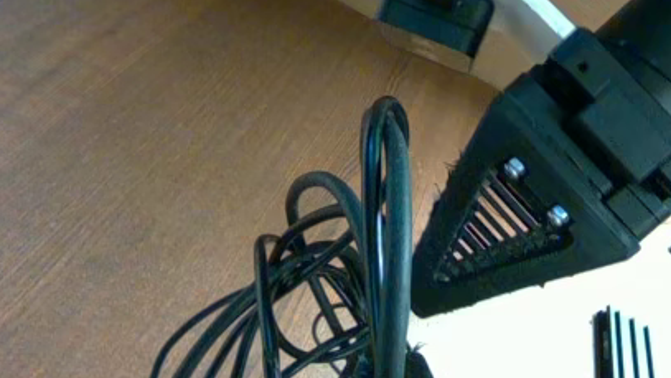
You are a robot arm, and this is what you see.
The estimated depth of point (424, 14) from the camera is 20 centimeters.
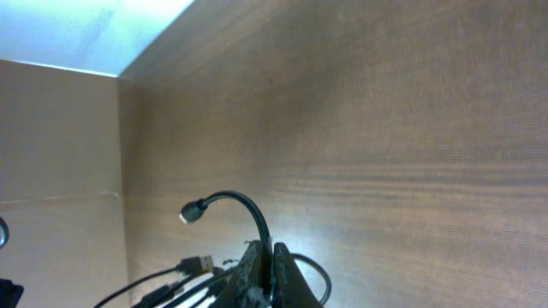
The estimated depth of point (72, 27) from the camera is 68 centimeters.
